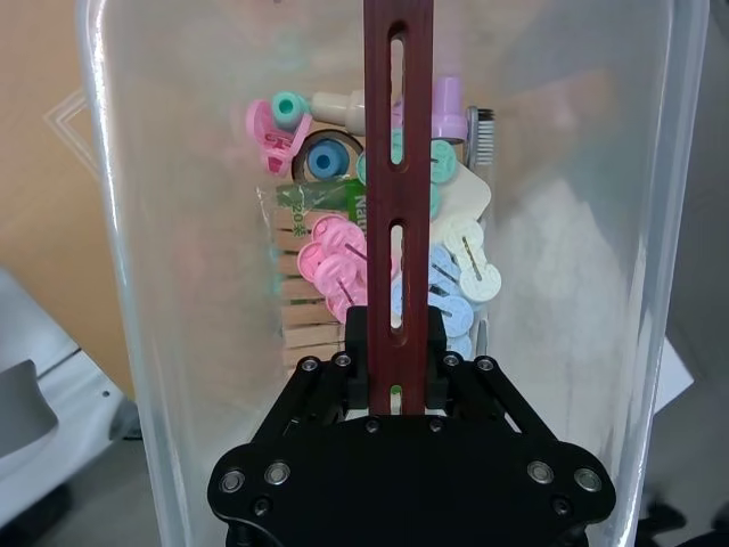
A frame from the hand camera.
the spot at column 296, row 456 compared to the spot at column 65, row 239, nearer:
The spot at column 296, row 456.
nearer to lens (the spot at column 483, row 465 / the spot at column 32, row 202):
The spot at column 483, row 465.
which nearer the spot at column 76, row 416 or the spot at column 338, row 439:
The spot at column 338, row 439.
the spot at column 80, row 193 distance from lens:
461 mm.
